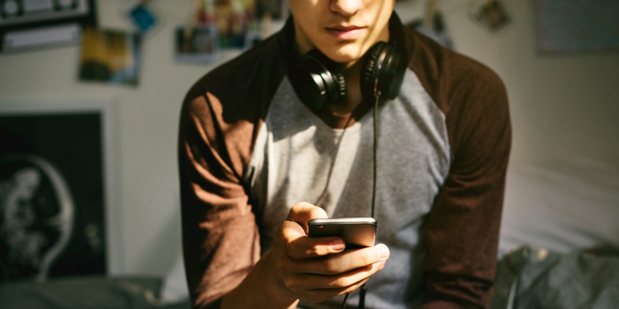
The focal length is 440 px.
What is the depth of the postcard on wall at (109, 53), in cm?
149.8
